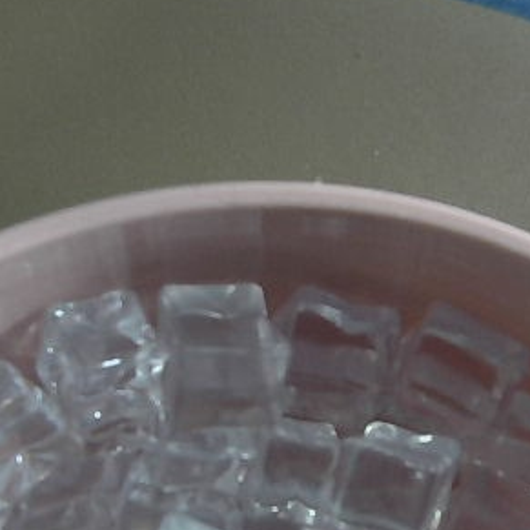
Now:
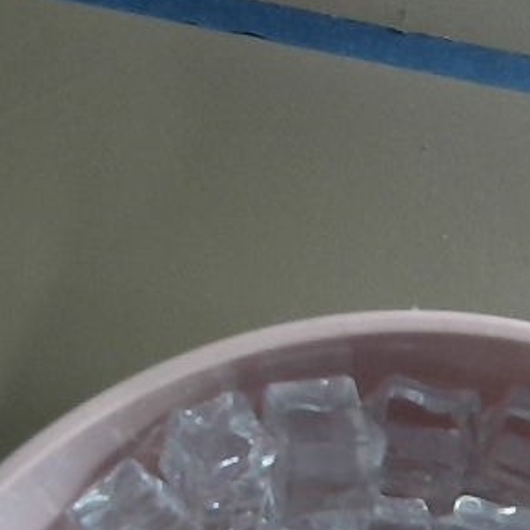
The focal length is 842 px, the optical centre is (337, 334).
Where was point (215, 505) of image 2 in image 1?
[96, 415]
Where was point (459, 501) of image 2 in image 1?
[371, 427]
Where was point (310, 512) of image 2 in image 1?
[204, 427]
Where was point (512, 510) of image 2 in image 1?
[428, 439]
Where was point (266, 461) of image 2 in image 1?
[156, 368]
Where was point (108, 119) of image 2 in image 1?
out of view
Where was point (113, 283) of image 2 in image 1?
[9, 181]
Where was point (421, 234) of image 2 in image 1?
[351, 148]
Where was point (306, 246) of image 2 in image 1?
[226, 154]
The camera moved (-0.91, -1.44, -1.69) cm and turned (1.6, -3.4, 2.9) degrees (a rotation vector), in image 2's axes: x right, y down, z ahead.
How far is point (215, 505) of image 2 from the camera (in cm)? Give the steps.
Match in image 1: (96, 415)
Lens distortion: small
Without the rotation = (96, 415) rotated by (-1.6, 3.4, -2.9) degrees = (153, 448)
Disparity in x = 153 − 215 = -62 px
Pixels from centre = 153 − 337 = -184 px
Depth = (focal length × move right − pixels from centre × move ahead) / disparity = (842 × (-0.91) − (-184) × (-1.69)) / (-62) = (-766.22 − 310.96) / (-62) = -1077.18 / (-62) = 17.4 cm
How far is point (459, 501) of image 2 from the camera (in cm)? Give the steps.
Match in image 1: (371, 427)
Lens distortion: small
Without the rotation = (371, 427) rotated by (-1.6, 3.4, -2.9) degrees = (427, 448)
Disparity in y = 448 − 501 = -53 px
Pixels from centre = 448 − 334 = 114 px
Depth = (focal length × move down − pixels from centre × move ahead) / disparity = (842 × (-1.44) − 114 × (-1.69)) / (-53) = (-1212.48 − (-192.66)) / (-53) = -1019.82 / (-53) = 19.2 cm
